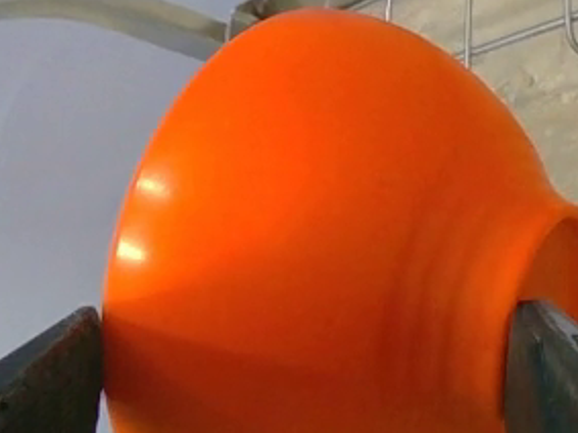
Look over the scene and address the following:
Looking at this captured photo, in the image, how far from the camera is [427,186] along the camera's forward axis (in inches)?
5.76

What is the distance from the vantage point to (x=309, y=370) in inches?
5.53

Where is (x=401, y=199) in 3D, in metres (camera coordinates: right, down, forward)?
(0.019, -0.003, 0.144)

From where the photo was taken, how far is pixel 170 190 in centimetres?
14.0

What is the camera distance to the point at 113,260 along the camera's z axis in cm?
14.2

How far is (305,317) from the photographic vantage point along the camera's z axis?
0.457ft

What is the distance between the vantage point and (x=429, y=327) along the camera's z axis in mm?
144

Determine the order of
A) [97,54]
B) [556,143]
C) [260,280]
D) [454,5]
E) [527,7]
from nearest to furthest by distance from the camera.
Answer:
[260,280] < [556,143] < [527,7] < [454,5] < [97,54]

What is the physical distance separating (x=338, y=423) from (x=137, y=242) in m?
0.043

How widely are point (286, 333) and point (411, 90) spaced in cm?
4.8

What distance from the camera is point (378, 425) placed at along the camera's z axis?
0.144 metres

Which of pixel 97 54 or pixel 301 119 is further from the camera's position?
pixel 97 54

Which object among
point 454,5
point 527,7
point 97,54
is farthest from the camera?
point 97,54

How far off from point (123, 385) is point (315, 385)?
30 mm

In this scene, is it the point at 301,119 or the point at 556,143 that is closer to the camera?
the point at 301,119

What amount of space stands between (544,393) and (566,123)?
0.635 feet

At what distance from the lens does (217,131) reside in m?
0.143

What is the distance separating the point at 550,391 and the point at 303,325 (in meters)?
0.043

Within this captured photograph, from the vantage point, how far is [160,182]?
14.1 centimetres

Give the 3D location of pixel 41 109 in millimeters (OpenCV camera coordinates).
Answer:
(-116, -51, 426)

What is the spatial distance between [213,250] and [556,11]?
211 millimetres

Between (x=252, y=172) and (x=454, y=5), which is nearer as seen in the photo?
(x=252, y=172)

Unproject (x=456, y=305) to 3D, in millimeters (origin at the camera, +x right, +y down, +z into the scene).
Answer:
(28, 15, 145)
